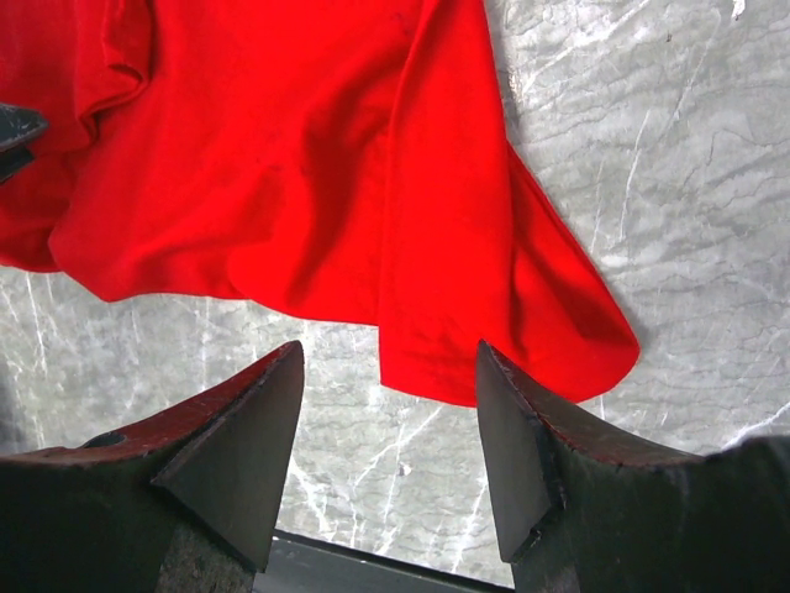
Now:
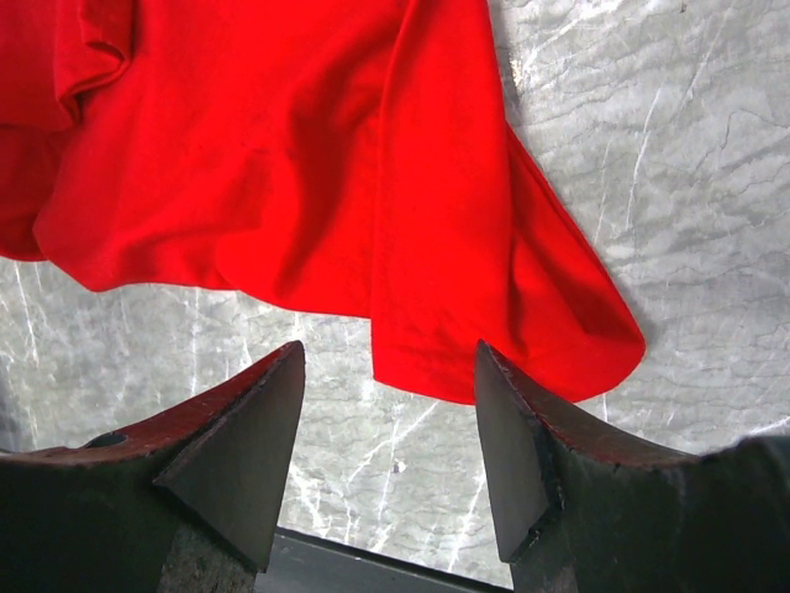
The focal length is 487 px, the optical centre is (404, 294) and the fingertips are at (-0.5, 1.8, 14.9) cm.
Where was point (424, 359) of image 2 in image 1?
[430, 364]
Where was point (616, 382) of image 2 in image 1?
[612, 384]
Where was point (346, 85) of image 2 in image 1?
[356, 106]
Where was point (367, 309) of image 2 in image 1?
[374, 317]
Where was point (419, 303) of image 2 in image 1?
[424, 310]
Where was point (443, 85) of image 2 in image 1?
[448, 106]
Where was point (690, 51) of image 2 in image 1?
[676, 76]
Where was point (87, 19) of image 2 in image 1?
[109, 43]
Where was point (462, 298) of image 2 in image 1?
[466, 305]
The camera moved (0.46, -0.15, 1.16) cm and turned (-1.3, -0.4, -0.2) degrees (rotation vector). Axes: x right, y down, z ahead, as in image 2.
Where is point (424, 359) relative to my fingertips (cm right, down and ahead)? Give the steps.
In image 1: (430, 364)
Lens distortion: small
Without the rotation = (430, 364) rotated by (1.3, 0.4, 0.2) degrees = (433, 353)
Parallax in x = 433 - 424 = 9 px, too small to triangulate
Depth ≈ 23.2 cm
Right of the camera = (x - centre x) * depth / focal length = (424 - 404) * 23.2 / 487 = 1.0 cm
Down from the camera = (y - centre y) * depth / focal length = (359 - 294) * 23.2 / 487 = 3.1 cm
Offset = (right, down, depth) - fingertips = (1.0, 3.1, 23.2) - (-0.5, 1.8, 14.9) = (1.5, 1.3, 8.3) cm
Is that point where the fingertips would close? no
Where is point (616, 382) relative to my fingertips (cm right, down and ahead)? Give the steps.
In image 1: (612, 384)
Lens distortion: small
Without the rotation = (612, 384) rotated by (1.3, 0.4, 0.2) degrees = (615, 374)
Parallax in y = 374 - 382 = -8 px, too small to triangulate
Depth ≈ 19.7 cm
Right of the camera = (x - centre x) * depth / focal length = (616 - 404) * 19.7 / 487 = 8.6 cm
Down from the camera = (y - centre y) * depth / focal length = (382 - 294) * 19.7 / 487 = 3.6 cm
Offset = (right, down, depth) - fingertips = (8.6, 3.6, 19.7) - (-0.5, 1.8, 14.9) = (9.1, 1.8, 4.8) cm
Is that point where the fingertips would close? no
